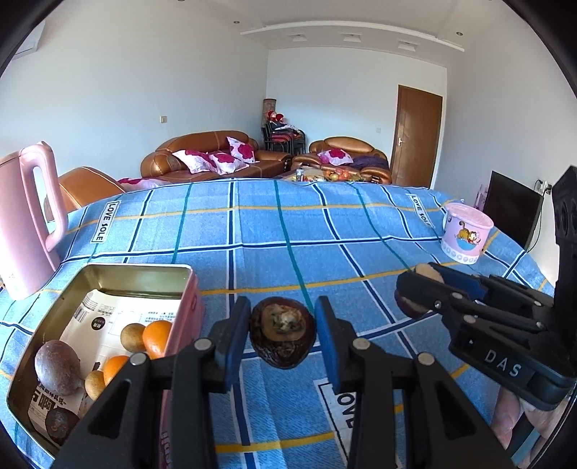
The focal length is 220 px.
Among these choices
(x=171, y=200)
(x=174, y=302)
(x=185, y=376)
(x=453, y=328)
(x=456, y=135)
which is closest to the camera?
(x=185, y=376)

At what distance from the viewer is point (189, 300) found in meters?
0.163

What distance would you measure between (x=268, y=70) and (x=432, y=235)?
15.791 ft

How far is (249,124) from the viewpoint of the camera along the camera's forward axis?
3.589m

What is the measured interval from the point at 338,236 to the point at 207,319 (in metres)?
0.222

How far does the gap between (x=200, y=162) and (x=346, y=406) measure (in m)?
2.302

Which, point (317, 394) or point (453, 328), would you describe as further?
point (317, 394)

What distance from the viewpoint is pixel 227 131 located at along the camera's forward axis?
114.64 inches

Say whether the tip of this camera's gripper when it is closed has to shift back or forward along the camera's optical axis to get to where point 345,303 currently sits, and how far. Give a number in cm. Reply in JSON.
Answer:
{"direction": "forward", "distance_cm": 9.2}

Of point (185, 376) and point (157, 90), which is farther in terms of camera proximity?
point (157, 90)

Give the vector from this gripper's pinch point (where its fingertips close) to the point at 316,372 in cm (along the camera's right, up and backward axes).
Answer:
(2.7, -6.5, -2.4)

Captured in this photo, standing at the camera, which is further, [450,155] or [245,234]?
[450,155]

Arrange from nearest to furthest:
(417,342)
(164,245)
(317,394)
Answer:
1. (317,394)
2. (417,342)
3. (164,245)

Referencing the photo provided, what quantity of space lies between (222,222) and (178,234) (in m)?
0.070

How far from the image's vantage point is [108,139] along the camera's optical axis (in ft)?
4.973

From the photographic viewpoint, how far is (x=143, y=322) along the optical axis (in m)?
0.179

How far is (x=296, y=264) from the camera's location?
0.273m

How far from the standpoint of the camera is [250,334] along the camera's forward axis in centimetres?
11.0

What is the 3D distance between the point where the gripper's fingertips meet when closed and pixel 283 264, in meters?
0.141

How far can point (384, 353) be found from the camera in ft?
0.232

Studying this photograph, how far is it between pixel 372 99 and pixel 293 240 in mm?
4217

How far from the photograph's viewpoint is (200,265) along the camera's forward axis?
26.1 cm

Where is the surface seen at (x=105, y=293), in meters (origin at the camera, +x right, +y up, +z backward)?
(-0.214, -0.056, -0.199)

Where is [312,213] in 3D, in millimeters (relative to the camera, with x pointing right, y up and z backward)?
(50, 55, -360)

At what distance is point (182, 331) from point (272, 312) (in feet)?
0.247

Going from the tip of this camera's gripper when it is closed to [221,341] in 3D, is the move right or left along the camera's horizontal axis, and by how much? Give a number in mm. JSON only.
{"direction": "left", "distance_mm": 24}

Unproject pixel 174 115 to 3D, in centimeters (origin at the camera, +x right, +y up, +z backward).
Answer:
(-136.3, 165.6, -217.2)
